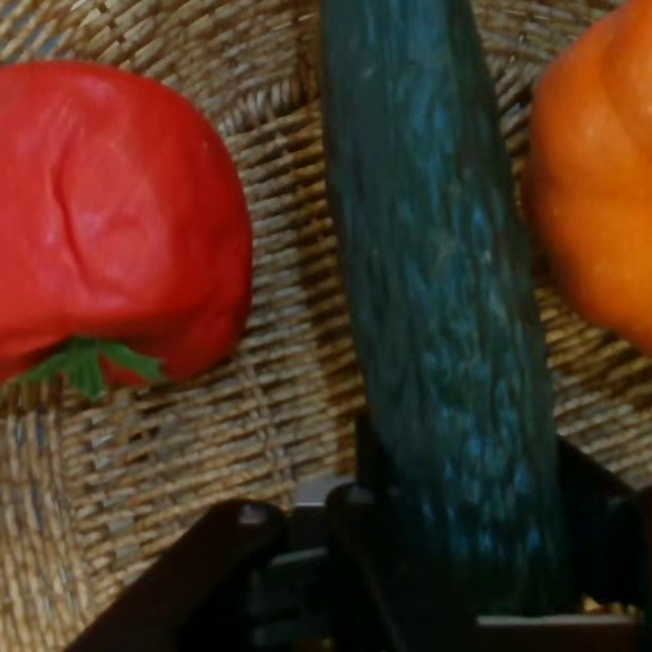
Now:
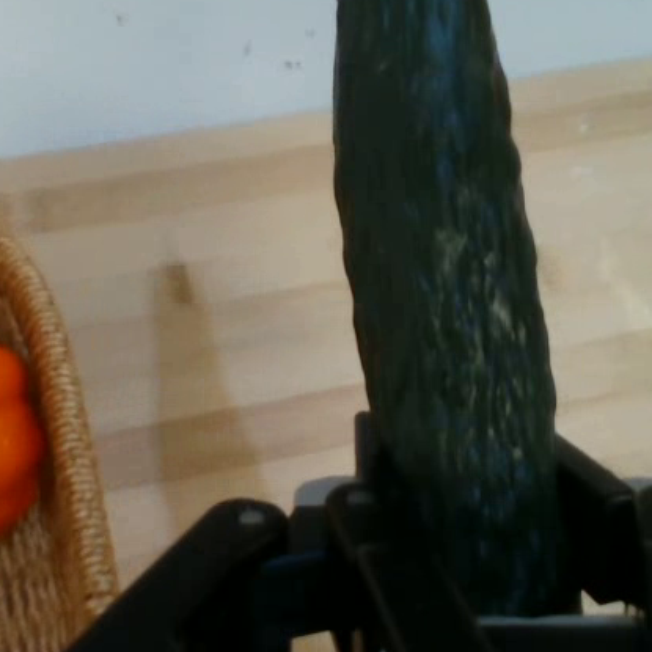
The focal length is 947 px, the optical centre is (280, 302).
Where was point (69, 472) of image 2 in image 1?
out of view
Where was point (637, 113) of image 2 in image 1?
out of view
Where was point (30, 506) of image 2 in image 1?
out of view
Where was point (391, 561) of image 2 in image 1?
on the gripper
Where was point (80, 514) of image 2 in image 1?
out of view
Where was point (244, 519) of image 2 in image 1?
on the gripper
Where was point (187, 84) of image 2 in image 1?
out of view
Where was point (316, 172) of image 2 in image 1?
out of view
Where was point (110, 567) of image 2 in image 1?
out of view
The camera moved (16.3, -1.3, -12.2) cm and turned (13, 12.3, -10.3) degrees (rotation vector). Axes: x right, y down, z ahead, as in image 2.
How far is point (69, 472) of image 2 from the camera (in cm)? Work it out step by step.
Same point in image 1: out of view, so can't triangulate
Depth ≈ 28.5 cm
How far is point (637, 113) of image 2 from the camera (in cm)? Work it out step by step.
Same point in image 1: out of view, so can't triangulate
Depth ≈ 45.2 cm
